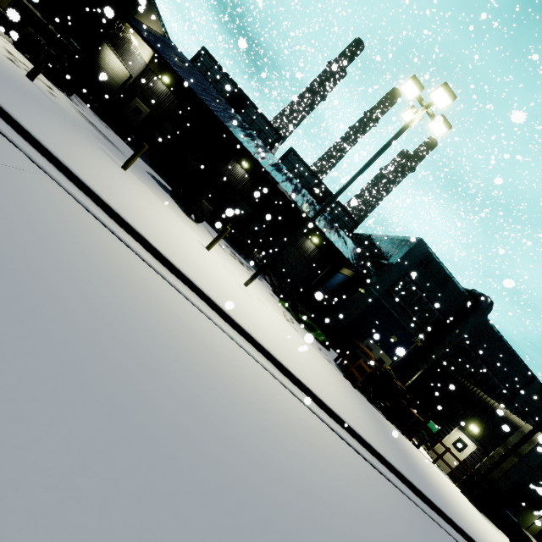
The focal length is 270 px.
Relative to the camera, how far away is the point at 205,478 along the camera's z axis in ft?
8.46

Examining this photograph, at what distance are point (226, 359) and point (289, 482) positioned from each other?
6.82ft

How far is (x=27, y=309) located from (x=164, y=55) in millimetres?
21584

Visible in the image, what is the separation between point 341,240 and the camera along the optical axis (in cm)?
2342

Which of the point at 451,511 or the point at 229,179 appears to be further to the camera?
the point at 229,179

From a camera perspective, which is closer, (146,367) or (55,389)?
(55,389)

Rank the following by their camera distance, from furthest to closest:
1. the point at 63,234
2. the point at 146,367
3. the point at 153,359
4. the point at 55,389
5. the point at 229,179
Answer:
the point at 229,179
the point at 63,234
the point at 153,359
the point at 146,367
the point at 55,389

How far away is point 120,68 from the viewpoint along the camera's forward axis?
68.5 ft

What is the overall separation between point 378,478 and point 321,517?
155 inches

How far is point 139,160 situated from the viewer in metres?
16.6

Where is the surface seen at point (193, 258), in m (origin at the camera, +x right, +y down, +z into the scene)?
(-2.18, -0.35, 7.62)

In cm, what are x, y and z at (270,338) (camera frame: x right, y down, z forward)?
(-1, 186, 750)

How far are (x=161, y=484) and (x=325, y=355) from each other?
532 inches

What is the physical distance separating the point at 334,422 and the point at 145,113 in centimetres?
2678

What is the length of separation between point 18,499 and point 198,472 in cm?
143

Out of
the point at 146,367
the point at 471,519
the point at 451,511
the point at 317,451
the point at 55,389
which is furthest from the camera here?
the point at 471,519

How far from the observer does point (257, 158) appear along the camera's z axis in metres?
19.1

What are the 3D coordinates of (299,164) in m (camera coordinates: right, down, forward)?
(2.93, -10.98, 28.00)

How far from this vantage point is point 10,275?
2621 mm

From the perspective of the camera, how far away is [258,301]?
10.6m

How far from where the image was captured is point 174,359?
3672 millimetres

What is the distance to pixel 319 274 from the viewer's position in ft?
88.3

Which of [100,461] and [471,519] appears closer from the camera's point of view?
[100,461]
